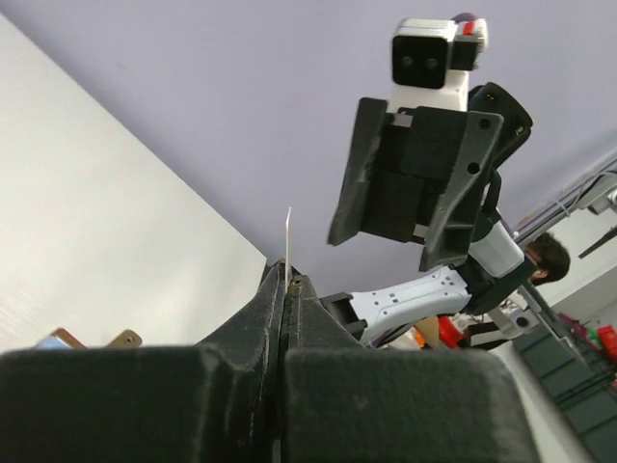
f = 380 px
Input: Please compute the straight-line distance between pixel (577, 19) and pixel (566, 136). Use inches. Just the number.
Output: 7.7
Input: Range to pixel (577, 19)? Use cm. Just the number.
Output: 62.7
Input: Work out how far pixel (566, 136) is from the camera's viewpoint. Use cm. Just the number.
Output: 70.9
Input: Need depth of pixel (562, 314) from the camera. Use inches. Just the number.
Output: 101.1
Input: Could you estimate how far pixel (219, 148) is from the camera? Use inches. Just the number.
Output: 29.4
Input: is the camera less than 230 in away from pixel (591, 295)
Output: yes
